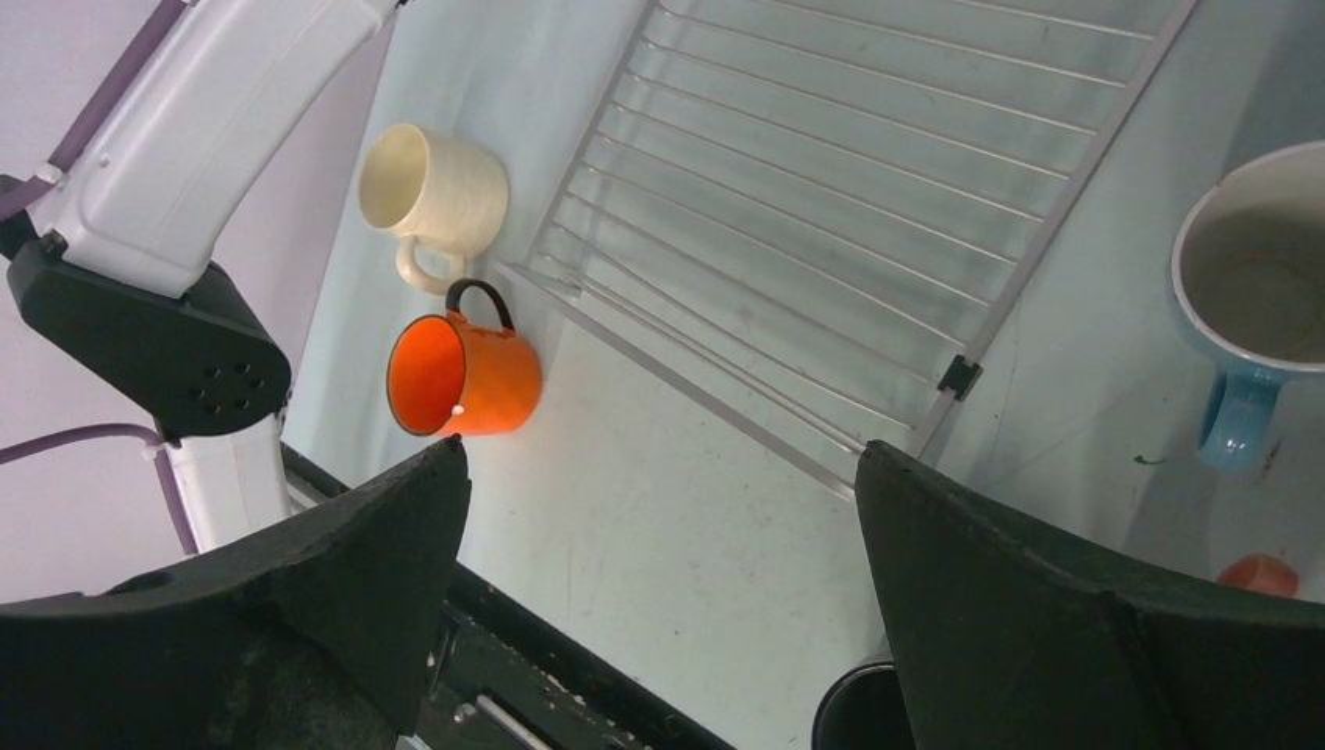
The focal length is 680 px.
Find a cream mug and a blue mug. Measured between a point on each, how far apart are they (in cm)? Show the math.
Cream mug: at (430, 185), depth ≈ 52.1 cm
Blue mug: at (1258, 297), depth ≈ 31.0 cm
Gap in the image plane ≈ 47.3 cm
Depth gap = 52.1 - 31.0 = 21.1 cm
Straight-line distance = √(gap in the image plane² + depth gap²) = √(47.3² + 21.1²) = 51.8 cm
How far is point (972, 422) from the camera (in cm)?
37.7
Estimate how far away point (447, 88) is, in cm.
65.0
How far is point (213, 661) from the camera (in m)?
0.064
